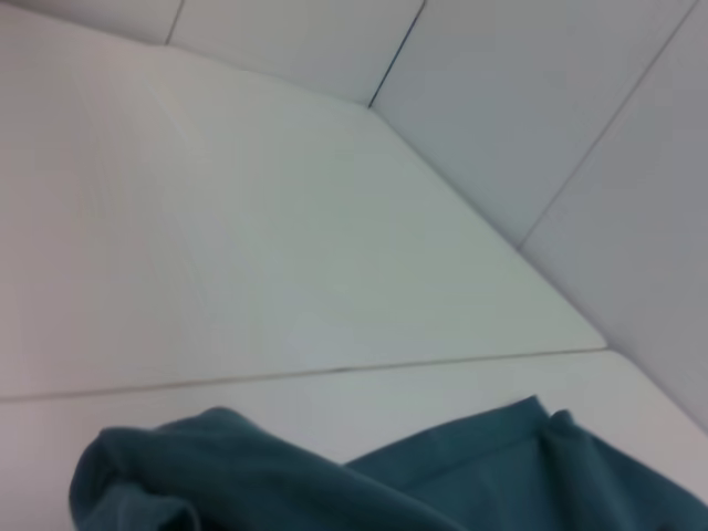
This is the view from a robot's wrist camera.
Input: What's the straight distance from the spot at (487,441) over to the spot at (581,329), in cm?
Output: Looks like 36.4 cm.
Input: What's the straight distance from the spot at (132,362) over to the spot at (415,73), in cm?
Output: Looks like 82.9 cm.
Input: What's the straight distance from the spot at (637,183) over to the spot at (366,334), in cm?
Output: Looks like 47.2 cm.
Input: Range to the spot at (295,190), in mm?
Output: Maybe 754 mm.
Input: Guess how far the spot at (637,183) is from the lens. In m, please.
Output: It's 0.857 m away.
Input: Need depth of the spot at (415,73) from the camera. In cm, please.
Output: 111.7 cm, roughly.
